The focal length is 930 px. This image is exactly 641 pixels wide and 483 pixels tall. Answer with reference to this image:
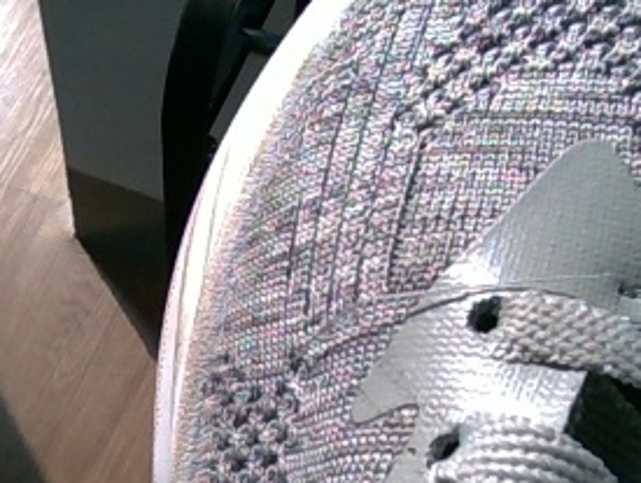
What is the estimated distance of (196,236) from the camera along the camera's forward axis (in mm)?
127

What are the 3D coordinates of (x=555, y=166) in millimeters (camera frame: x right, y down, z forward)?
(25, -8, 104)

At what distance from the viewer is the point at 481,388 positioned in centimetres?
8.5

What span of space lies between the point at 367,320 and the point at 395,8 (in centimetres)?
4.3

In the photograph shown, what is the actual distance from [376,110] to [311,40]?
0.02 m

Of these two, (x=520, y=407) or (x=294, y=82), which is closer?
(x=520, y=407)

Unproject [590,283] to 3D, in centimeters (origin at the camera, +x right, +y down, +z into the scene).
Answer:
(2.6, 0.4, 9.4)

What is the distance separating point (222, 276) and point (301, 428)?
0.082 feet

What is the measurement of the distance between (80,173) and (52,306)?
0.14 meters

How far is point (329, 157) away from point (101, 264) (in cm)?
71.0

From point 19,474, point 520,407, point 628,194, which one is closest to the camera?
point 520,407

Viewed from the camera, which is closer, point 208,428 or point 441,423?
point 441,423

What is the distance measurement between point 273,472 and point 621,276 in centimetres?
4.1

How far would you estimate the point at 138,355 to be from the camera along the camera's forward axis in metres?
0.76

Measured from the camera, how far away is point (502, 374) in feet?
0.28

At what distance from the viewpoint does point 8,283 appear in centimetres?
77.7

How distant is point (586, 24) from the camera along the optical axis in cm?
11.4

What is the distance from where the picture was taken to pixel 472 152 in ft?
0.35

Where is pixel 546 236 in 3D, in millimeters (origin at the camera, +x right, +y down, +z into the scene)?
(23, 0, 98)

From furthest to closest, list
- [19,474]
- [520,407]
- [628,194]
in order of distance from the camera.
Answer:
[19,474] → [628,194] → [520,407]

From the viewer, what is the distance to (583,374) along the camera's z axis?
85mm

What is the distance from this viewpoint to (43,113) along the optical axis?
2.863ft

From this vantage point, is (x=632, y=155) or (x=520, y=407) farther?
(x=632, y=155)
